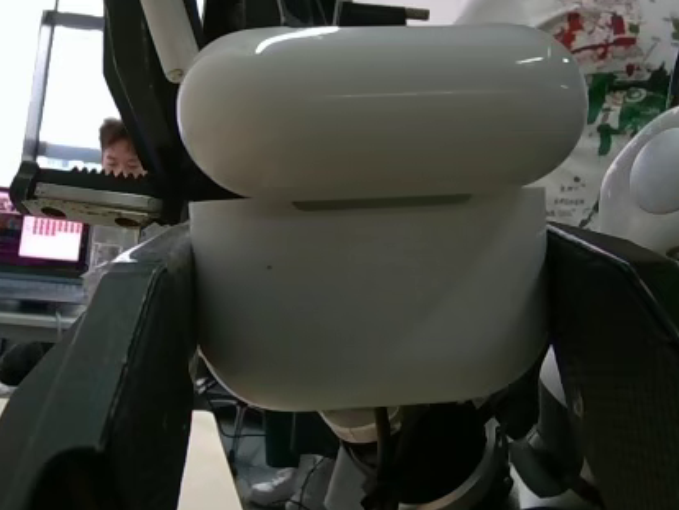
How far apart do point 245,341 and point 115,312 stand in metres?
0.024

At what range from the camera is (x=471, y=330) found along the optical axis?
0.092m

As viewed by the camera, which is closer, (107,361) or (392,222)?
(107,361)

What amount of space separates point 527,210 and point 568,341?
0.062ft

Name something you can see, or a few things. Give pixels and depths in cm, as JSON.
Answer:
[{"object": "person", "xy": [627, 53], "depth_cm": 79.6}]

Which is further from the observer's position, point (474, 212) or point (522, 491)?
point (522, 491)

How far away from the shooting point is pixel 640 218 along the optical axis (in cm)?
27.0

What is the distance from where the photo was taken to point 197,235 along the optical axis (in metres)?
0.095

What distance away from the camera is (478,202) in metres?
0.092

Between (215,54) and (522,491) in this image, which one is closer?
(215,54)

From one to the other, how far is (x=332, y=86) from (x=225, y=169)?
0.018 metres

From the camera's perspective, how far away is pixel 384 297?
0.091 meters

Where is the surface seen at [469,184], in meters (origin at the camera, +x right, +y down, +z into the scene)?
(0.017, -0.009, 0.086)

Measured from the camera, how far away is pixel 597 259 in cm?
8.4

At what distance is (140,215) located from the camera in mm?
141

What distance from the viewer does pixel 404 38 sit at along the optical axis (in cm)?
8.0

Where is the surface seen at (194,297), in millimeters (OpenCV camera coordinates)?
(-22, 6, 96)
